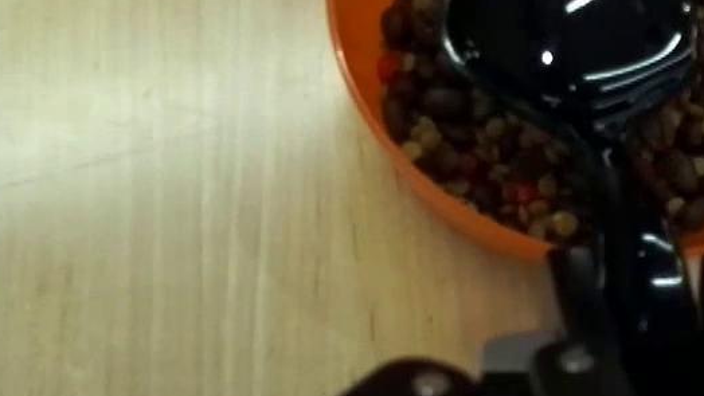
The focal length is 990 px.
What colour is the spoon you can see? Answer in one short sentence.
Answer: The spoon is shiny black.
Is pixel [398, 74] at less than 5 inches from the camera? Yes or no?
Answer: no
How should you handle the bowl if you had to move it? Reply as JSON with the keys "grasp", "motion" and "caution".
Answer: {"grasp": "hold the rim or sides firmly", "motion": "lift slowly and keep it level", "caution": "it has loose food in it that could spill if tilted"}
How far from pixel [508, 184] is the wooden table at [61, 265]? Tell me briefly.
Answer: I'd say 4.1 inches.
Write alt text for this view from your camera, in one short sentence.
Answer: A black spoon over an orange bowl of mixed beans and grains on a pale wooden surface.
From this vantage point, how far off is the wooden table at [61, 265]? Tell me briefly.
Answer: That's 9.3 inches.
